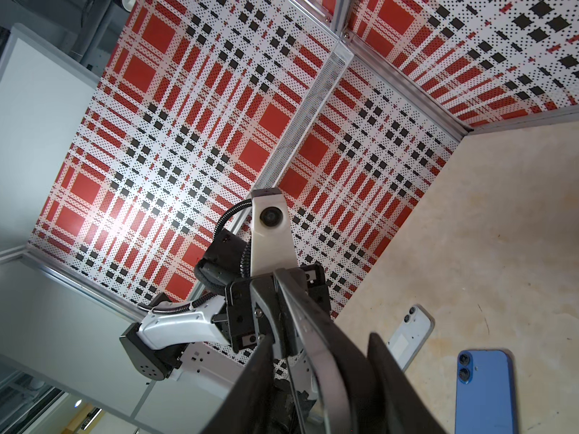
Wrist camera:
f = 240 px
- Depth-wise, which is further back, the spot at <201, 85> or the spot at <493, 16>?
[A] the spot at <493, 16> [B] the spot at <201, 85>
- B
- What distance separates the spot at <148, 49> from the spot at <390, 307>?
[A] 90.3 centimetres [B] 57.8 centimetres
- A
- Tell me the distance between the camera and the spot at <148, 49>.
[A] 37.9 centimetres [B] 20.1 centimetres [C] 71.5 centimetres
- C
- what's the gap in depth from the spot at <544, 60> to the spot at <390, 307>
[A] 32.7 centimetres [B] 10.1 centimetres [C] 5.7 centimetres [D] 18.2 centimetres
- D
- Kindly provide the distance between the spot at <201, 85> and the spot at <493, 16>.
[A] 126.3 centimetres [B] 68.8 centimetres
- B
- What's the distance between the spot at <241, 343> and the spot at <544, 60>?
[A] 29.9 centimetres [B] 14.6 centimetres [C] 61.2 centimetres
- C
